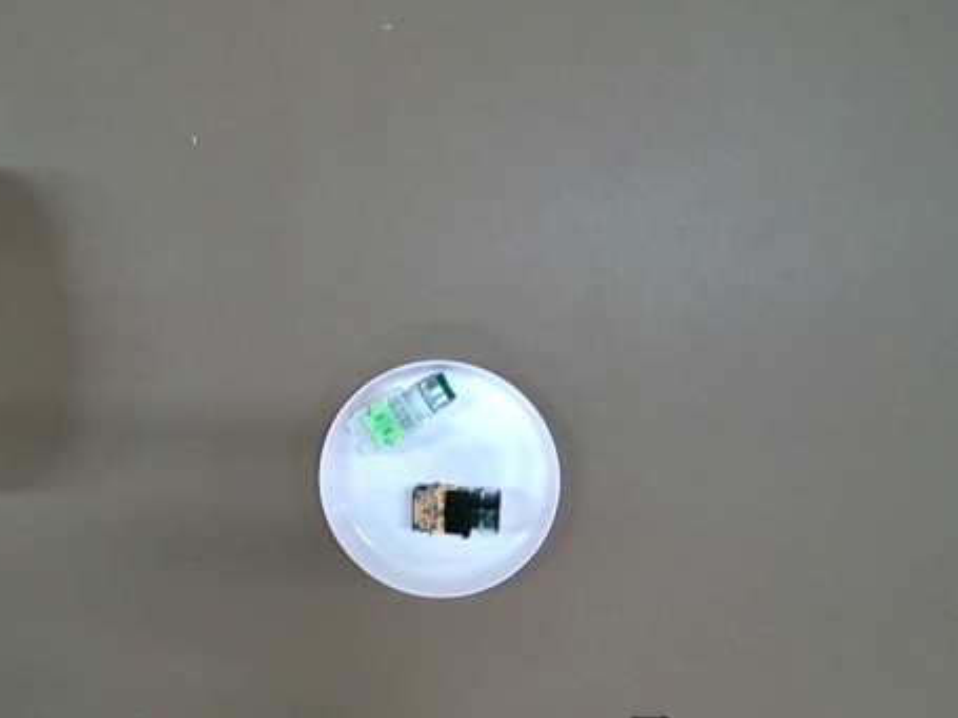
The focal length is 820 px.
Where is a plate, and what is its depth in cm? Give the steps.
Pixel: (487, 441)
Edges: (318, 479), (559, 479)
Size in pixels = 559 - 318 = 241 px
Real size: about 18.5 cm
Depth = focal length * real size / size in pixels = 820 * 18.5 / 241 = 62.9 cm
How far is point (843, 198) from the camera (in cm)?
58.5
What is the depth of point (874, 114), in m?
0.575
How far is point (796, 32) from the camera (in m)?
0.570
